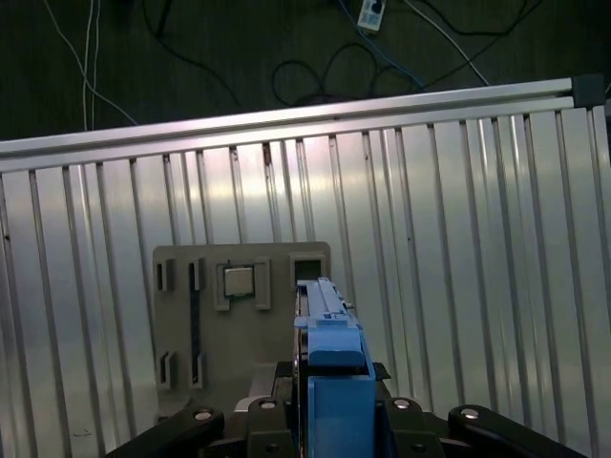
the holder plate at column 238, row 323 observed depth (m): 0.44
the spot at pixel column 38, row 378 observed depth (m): 0.45
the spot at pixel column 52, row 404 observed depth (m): 0.45
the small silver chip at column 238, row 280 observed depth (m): 0.43
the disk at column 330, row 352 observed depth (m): 0.12
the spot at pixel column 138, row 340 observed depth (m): 0.45
